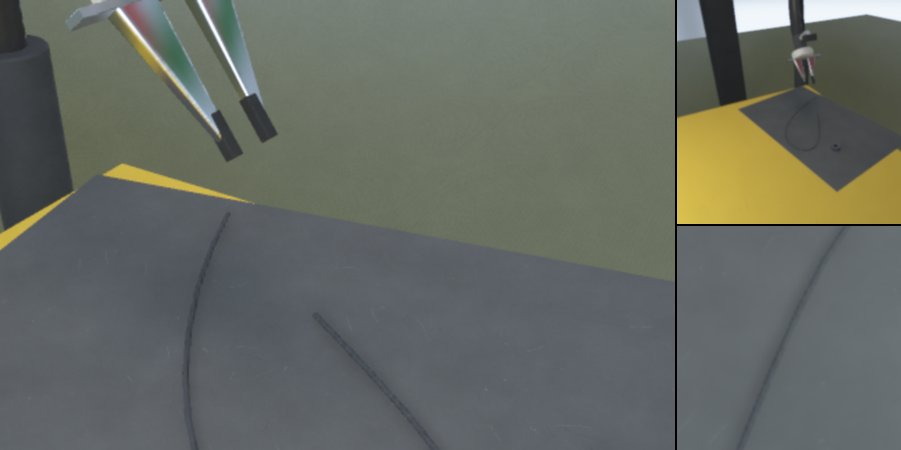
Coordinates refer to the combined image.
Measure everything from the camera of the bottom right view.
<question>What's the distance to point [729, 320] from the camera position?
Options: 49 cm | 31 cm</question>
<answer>31 cm</answer>
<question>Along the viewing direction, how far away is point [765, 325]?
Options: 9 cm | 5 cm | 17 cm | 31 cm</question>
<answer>31 cm</answer>
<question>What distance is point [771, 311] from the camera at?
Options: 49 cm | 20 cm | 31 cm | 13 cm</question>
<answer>31 cm</answer>
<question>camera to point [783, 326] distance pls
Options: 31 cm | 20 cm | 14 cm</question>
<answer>31 cm</answer>
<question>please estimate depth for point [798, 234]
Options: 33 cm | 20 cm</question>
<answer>33 cm</answer>
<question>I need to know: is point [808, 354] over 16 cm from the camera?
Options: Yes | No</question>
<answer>Yes</answer>
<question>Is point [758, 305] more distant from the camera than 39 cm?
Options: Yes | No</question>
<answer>No</answer>
